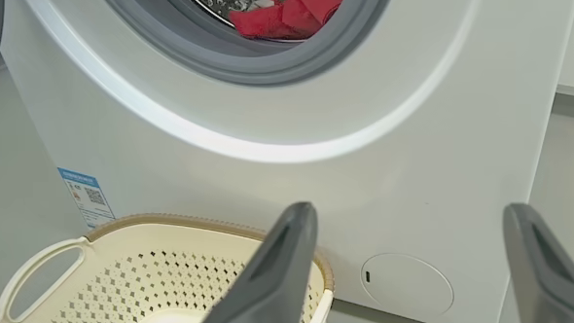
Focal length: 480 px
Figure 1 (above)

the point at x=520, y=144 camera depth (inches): 14
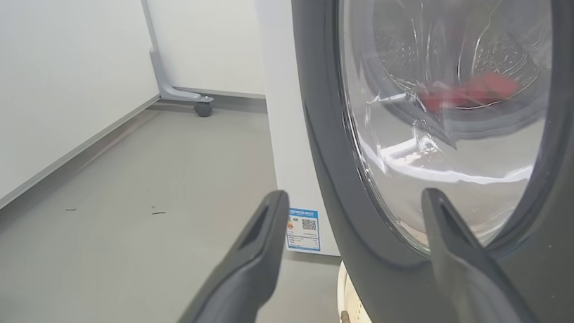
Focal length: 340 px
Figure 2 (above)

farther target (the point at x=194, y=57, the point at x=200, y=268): point at x=194, y=57
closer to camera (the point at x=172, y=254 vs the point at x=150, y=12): point at x=172, y=254
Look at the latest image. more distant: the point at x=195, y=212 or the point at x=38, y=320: point at x=195, y=212
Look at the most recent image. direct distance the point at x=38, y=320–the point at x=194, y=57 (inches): 31
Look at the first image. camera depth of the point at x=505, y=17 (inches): 12
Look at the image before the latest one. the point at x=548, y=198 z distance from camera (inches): 28
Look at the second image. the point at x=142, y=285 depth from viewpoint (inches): 22
